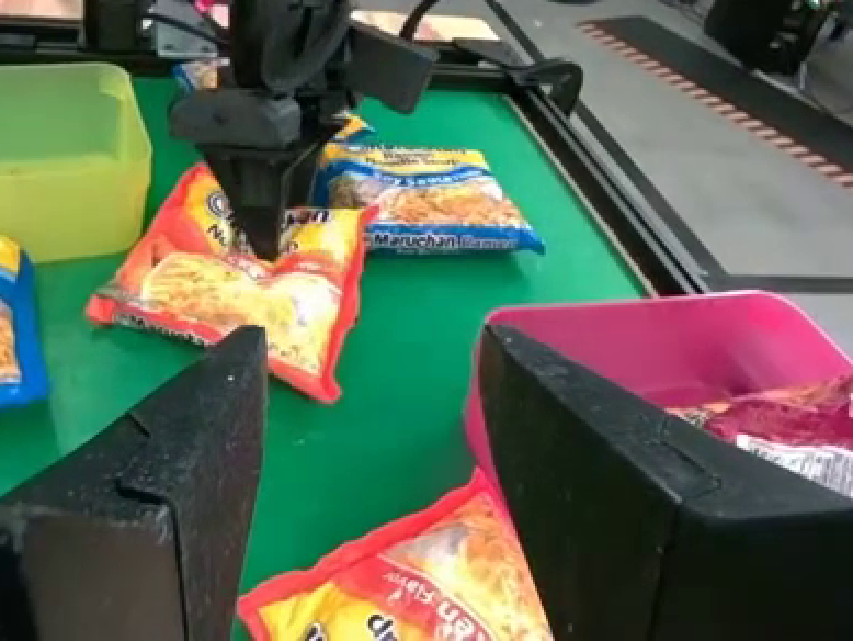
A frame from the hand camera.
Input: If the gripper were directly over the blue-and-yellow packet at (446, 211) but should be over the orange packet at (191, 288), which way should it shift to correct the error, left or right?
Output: left
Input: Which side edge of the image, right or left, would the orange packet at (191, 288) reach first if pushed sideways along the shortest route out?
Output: left
